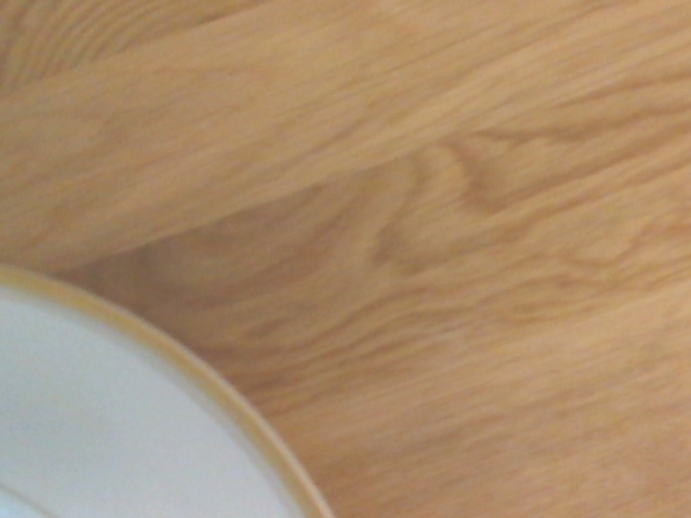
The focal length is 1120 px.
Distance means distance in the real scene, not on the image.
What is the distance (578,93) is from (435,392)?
0.077 m

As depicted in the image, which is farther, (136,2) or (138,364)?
(136,2)

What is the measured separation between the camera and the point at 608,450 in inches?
9.41

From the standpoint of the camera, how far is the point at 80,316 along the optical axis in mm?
244

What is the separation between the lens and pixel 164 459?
23.6cm

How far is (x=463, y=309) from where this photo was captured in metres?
0.252

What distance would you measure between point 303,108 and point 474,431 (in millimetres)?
87

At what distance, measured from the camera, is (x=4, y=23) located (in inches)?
11.35

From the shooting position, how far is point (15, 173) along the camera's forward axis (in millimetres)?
278

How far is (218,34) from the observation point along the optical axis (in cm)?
27.8

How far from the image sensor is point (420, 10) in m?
0.270

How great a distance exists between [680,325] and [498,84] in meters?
0.070

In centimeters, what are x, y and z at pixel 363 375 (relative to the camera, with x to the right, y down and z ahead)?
(0.4, 2.6, 25.3)

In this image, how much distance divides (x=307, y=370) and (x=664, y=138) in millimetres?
97

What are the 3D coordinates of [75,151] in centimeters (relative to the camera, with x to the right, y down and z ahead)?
(-6.5, -2.6, 27.7)

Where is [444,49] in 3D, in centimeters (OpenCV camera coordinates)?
(2.4, -5.0, 26.7)

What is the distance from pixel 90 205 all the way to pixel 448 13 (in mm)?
97

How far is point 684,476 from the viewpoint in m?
0.235

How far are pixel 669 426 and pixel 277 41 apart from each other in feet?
0.422
